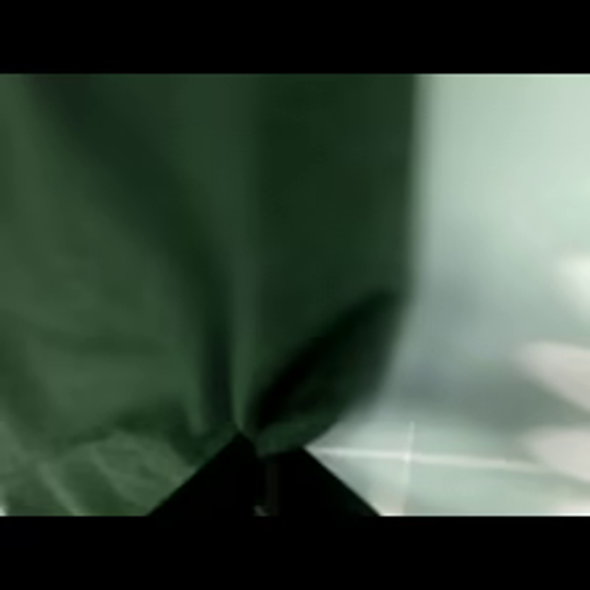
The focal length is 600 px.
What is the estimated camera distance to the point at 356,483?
16.8 cm

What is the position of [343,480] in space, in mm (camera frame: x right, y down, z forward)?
(25, 43, 169)

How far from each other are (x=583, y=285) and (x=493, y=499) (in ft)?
0.203

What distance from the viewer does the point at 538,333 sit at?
11.6cm

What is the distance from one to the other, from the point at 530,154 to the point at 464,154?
0.035ft

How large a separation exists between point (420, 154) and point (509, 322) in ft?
0.122

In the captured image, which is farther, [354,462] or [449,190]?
[354,462]

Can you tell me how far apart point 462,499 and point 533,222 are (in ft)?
0.249

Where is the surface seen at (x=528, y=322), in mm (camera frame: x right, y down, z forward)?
(52, -1, 116)

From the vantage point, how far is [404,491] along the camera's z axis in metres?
0.160

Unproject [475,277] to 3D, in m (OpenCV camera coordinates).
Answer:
(0.042, -0.010, 0.117)

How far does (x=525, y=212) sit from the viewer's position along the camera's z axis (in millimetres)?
106

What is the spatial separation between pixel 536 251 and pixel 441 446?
56 millimetres

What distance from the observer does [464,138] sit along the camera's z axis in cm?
10.4

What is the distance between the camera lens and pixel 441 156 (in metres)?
0.108

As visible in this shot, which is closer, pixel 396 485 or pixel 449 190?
pixel 449 190

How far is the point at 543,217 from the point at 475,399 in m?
0.044

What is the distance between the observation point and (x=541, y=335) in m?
0.116

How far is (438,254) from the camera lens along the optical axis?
0.119m

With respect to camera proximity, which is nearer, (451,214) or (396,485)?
(451,214)

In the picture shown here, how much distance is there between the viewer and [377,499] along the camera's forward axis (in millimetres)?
167
